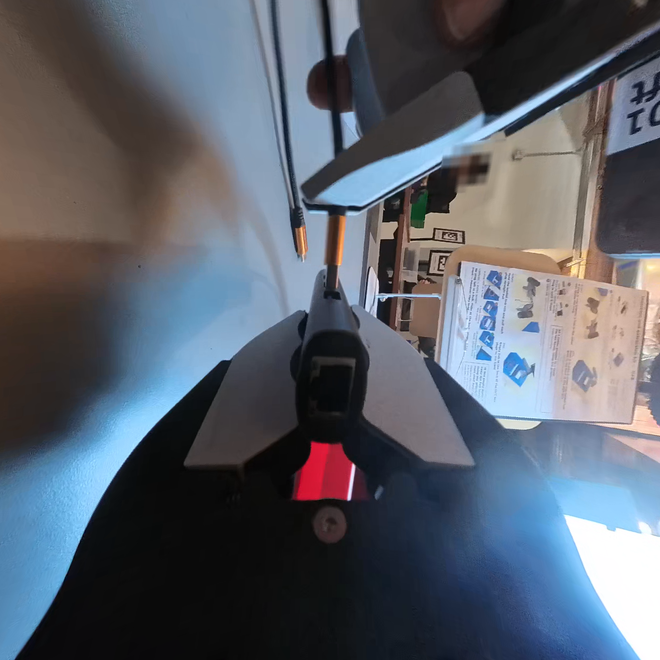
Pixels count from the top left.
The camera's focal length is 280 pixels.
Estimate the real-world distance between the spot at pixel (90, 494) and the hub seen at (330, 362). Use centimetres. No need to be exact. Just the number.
9
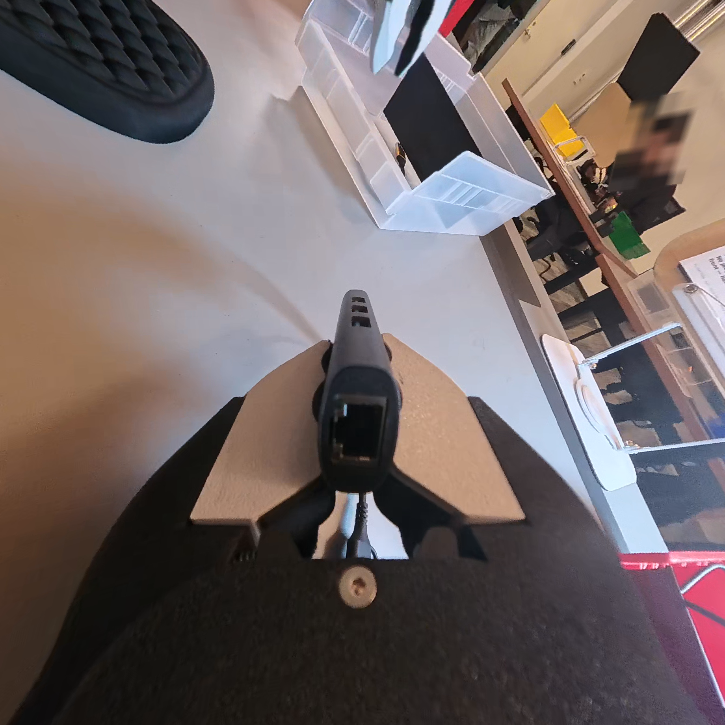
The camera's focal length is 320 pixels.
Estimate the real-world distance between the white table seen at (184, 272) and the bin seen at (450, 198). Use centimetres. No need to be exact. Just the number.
26
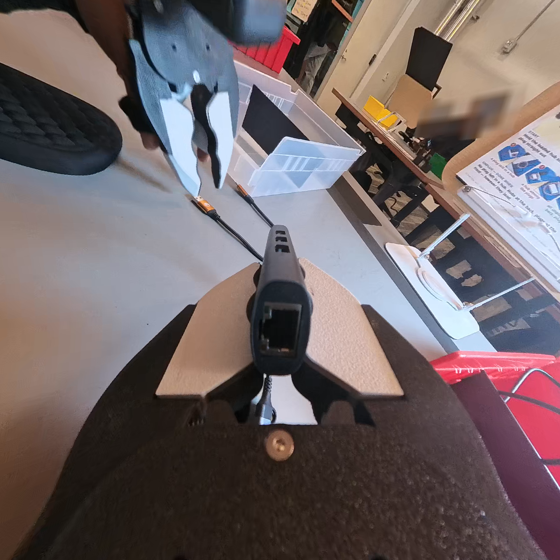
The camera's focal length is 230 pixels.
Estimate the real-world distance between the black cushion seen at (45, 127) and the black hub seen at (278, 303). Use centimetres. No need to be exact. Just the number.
31
